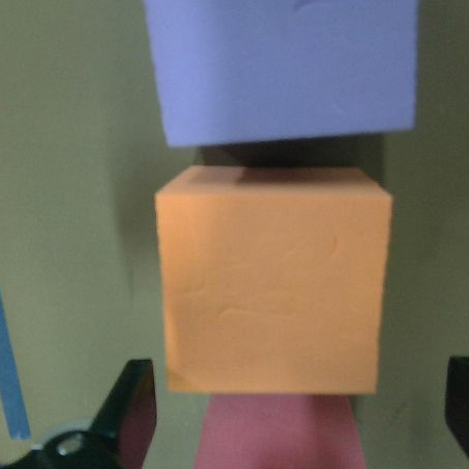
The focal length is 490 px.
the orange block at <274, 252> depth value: 0.13 meters
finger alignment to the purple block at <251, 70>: 0.01 meters to the left, 0.09 meters up
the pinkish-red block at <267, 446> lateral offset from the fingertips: 0.01 meters to the left
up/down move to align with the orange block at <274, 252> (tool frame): 0.04 meters up
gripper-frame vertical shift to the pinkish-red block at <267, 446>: 0.04 meters down
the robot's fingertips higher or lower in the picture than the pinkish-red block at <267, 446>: higher
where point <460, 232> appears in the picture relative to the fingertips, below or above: above
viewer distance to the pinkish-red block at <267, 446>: 0.18 meters
